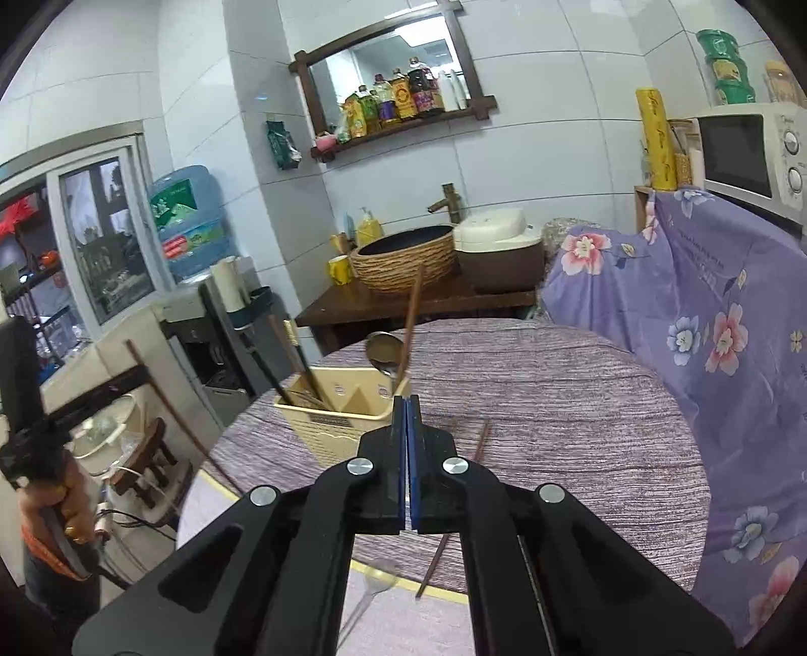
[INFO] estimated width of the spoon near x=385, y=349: 1.5 in.
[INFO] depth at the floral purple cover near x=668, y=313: 24.7 in.
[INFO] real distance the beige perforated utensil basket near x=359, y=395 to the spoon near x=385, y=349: 3.3 in.
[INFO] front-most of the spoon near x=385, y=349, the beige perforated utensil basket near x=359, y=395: The spoon.
